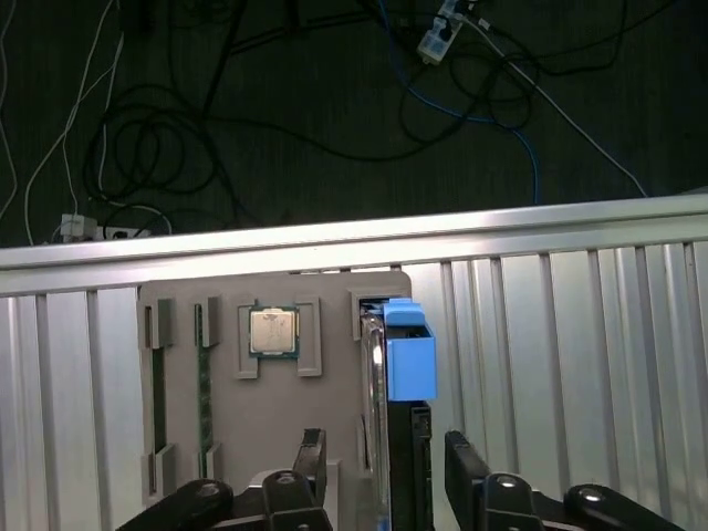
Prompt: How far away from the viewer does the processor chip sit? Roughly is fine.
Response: about 32 cm

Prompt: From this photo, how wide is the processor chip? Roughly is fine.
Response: about 3 cm

